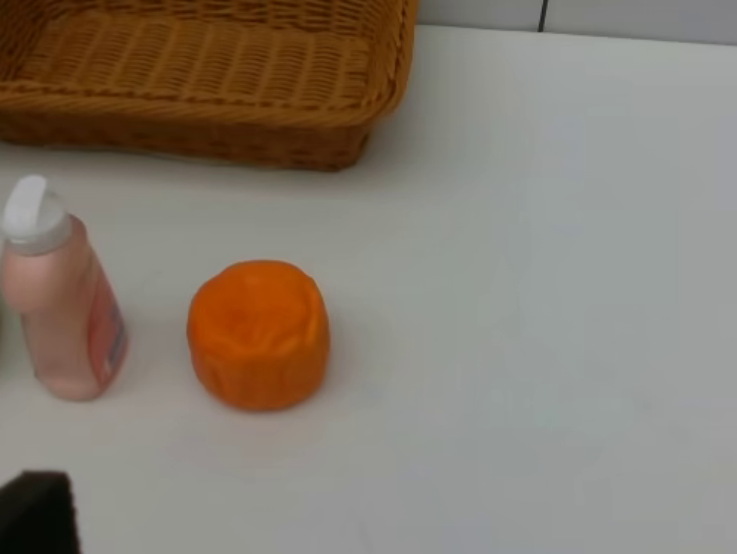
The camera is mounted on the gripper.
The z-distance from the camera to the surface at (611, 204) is 52.3 cm.
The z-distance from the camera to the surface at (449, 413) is 42.6 cm.
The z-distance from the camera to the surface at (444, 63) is 62.2 cm.
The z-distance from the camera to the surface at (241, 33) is 63.8 cm.
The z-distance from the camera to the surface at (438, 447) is 41.4 cm.
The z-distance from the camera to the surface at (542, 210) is 52.1 cm.
